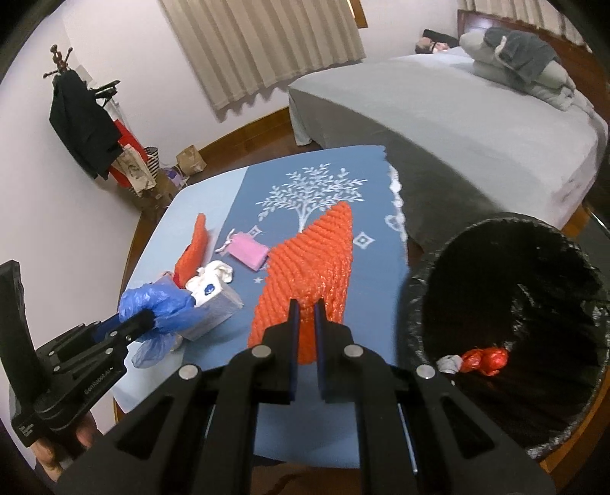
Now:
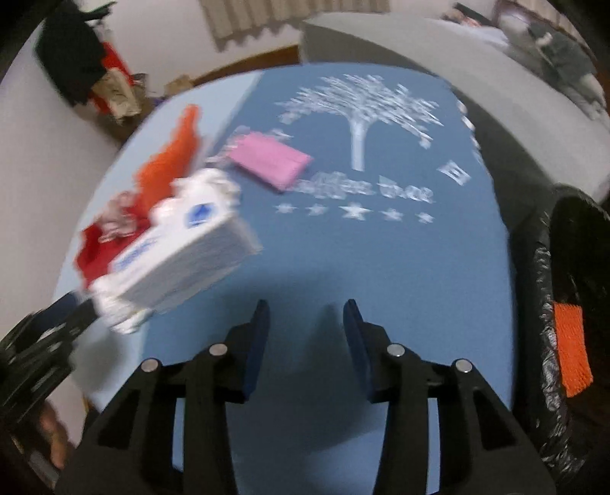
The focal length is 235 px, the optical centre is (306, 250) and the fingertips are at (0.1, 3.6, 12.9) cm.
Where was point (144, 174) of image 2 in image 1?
[179, 265]
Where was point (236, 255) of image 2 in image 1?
[231, 308]
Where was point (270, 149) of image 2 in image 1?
[249, 246]
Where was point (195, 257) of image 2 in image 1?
[209, 309]
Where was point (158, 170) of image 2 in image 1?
[187, 262]
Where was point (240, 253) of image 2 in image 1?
[233, 307]
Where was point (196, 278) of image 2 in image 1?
[209, 321]
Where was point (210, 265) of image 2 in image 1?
[216, 313]
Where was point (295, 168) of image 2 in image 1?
[262, 257]
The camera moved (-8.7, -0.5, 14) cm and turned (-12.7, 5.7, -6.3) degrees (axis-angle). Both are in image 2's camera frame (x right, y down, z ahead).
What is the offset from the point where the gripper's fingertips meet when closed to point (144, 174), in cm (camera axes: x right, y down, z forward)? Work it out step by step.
In image 1: (179, 265)
Lens distortion: too large to triangulate
Depth ≈ 15.3 cm
Right of the camera ≈ -13.4 cm
Down from the camera ≈ -6.2 cm
Offset = (right, down, depth) - fingertips = (-13.4, -6.2, 15.3) - (0.1, 3.6, 12.9) = (-13.5, -9.8, 2.4) cm
Is that point where the fingertips would close? no
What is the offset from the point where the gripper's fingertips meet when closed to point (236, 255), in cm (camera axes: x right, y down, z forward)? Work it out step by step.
In image 1: (231, 308)
Lens distortion: too large to triangulate
Depth ≈ 16.3 cm
Right of the camera ≈ -5.0 cm
Down from the camera ≈ 0.4 cm
Offset = (right, down, depth) - fingertips = (-5.0, 0.4, 16.3) - (0.1, 3.6, 12.9) = (-5.1, -3.2, 3.4) cm
Is that point where the fingertips would close? no
